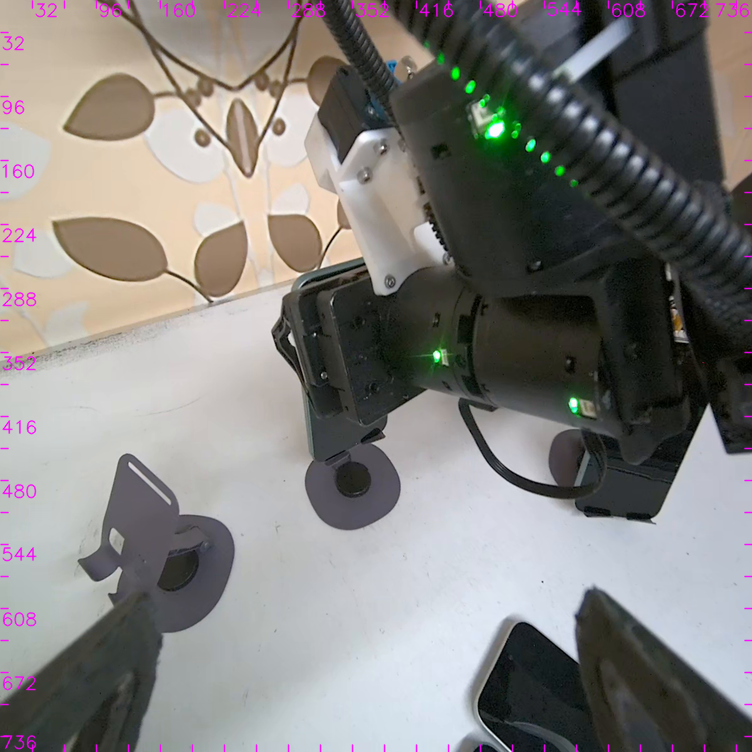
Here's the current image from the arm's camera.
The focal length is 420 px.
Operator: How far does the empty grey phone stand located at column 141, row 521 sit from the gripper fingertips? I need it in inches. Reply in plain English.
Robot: The empty grey phone stand located at column 141, row 521 is located 8.7 inches from the end effector's fingertips.
